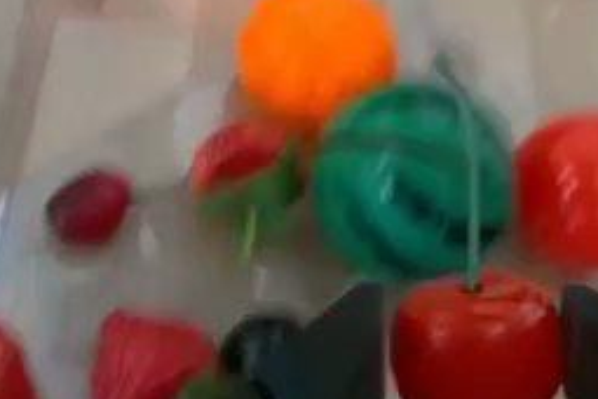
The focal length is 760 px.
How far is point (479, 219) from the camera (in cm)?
20.1
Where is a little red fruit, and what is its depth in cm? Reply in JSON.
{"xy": [474, 367], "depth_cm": 9.8}
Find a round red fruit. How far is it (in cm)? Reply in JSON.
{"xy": [592, 188], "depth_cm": 23.6}
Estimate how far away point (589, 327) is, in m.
0.091
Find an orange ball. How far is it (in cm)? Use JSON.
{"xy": [317, 45], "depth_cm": 23.2}
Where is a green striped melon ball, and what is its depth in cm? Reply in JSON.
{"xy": [404, 177], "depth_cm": 19.7}
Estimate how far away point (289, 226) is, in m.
0.230
